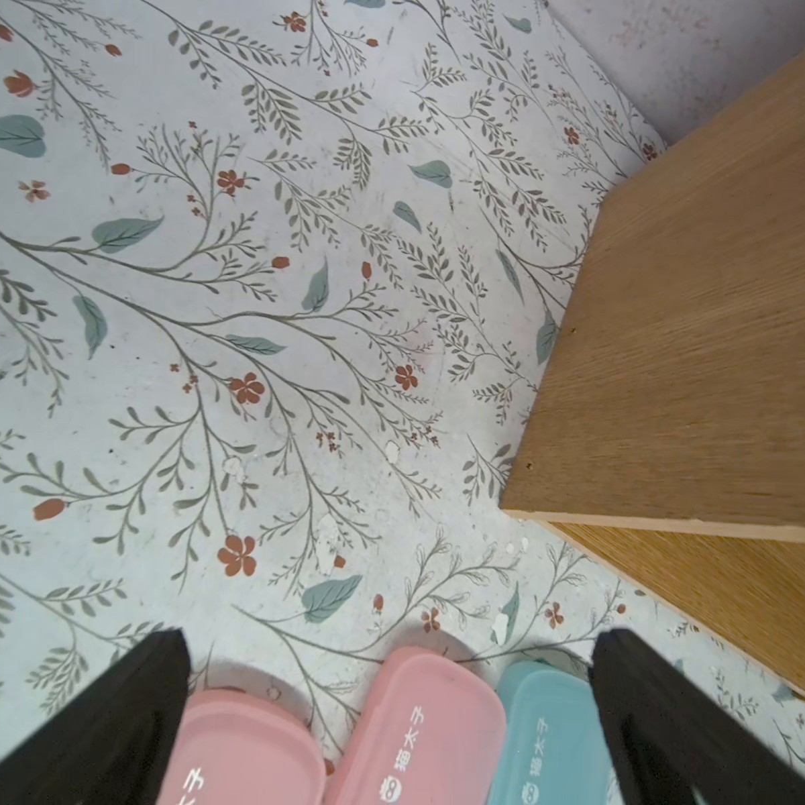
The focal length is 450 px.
Find the gripper displacement, left-right and up-down in the camera view, that aligns it with the teal case at [556, 761].
[A] right 3.2 inches, then down 7.1 inches
[B] right 3.2 inches, then up 7.1 inches
[C] left 3.2 inches, then down 7.1 inches
[D] left 3.2 inches, then up 7.1 inches
Answer: [A]
Estimate the left/right move needed to align the gripper with the pink case at [426, 742]. (in inches)
Answer: right 0.5 inches
Tell me the along-axis distance from the gripper's tips to the teal case at [556, 761].
[A] 4.1 inches
[B] 2.7 inches
Answer: [B]
Moving forward 1 inch along where it's aimed, does the hand stay short of the pink case at [426, 742]?
[A] Yes
[B] No
Answer: [A]
In the wrist image, what vertical offset does the pink case at [426, 742] have from the end effector's pointing axis?
[A] down 5.7 inches
[B] up 5.7 inches
Answer: [A]
